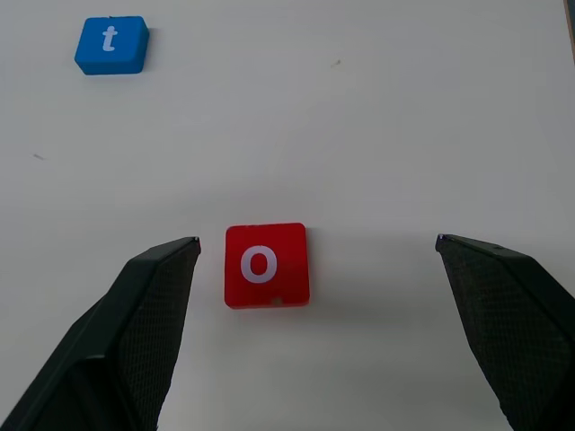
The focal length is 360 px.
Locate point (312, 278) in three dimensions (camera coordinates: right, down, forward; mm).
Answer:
(12, 27, 149)

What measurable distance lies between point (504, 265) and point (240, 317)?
0.336 ft

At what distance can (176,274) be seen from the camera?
8.4cm

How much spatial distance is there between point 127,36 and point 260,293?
0.151 metres

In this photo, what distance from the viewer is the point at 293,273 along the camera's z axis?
13.1 cm

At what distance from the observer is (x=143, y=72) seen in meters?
0.185

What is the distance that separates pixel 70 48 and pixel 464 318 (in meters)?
0.227

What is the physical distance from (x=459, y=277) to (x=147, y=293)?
0.076 metres

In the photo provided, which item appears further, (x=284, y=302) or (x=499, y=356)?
(x=284, y=302)

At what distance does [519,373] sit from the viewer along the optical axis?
0.068 m

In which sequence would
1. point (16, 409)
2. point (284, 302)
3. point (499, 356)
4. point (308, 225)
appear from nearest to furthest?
point (16, 409), point (499, 356), point (284, 302), point (308, 225)

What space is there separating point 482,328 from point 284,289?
0.066 m

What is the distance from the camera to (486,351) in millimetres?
79

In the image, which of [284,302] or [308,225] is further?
[308,225]

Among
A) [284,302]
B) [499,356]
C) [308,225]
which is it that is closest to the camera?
[499,356]

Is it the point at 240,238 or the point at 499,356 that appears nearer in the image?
the point at 499,356

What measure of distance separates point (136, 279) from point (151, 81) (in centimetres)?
14.5

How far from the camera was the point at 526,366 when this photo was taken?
0.217 ft

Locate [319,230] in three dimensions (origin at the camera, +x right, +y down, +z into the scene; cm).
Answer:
(1.6, 0.7, 15.4)

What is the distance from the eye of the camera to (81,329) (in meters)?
0.061

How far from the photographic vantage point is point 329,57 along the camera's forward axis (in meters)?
0.191

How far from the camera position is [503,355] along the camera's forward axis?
7.3cm

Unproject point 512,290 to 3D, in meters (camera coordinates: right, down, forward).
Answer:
(0.046, 0.015, 0.070)
